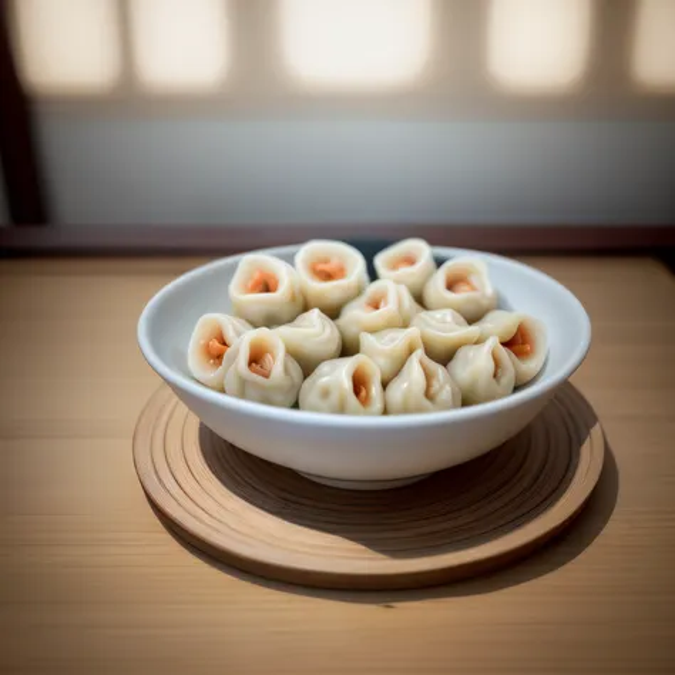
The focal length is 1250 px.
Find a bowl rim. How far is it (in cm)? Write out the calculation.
Pixel: (363, 419)
Edge pixels: (141, 351), (581, 359)
Span in pixels = √((581 − 141)² + (359 − 351)²) = 440 px
Actual span ≈ 18.9 cm
Distance = focal length × actual span ÷ span in pixels = 1250 × 18.9 ÷ 440 = 53.7 cm
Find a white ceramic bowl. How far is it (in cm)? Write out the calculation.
Pixel: (365, 435)
Edge pixels: (155, 370), (561, 383)
Span in pixels = √((561 − 155)² + (383 − 370)²) = 406 px
Actual span ≈ 17.7 cm
Distance = focal length × actual span ÷ span in pixels = 1250 × 17.7 ÷ 406 = 54.5 cm
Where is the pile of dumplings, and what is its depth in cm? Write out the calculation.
Pixel: (365, 333)
Edge pixels: (194, 331), (544, 336)
Span in pixels = √((544 − 194)² + (336 − 331)²) = 350 px
Actual span ≈ 17.0 cm
Distance = focal length × actual span ÷ span in pixels = 1250 × 17.0 ÷ 350 = 60.7 cm
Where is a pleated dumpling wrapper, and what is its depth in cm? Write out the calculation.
Pixel: (345, 388)
Edge pixels: (301, 392), (380, 385)
Span in pixels = √((380 − 301)² + (392 − 385)²) = 79 px
Actual span ≈ 3.6 cm
Distance = focal length × actual span ÷ span in pixels = 1250 × 3.6 ÷ 79 = 57.0 cm
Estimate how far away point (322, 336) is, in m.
0.598
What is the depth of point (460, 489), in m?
0.586
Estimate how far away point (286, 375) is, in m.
0.576
